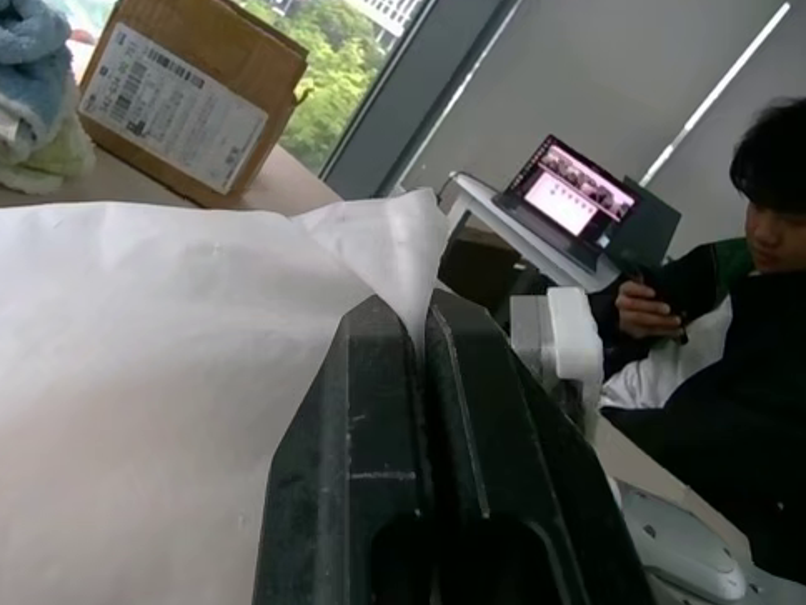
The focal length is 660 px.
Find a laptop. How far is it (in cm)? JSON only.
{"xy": [562, 197], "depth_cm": 108.4}
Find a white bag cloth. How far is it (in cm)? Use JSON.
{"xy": [57, 392], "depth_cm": 8.8}
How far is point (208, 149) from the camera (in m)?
0.50
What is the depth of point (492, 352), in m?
0.07
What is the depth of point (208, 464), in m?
0.08
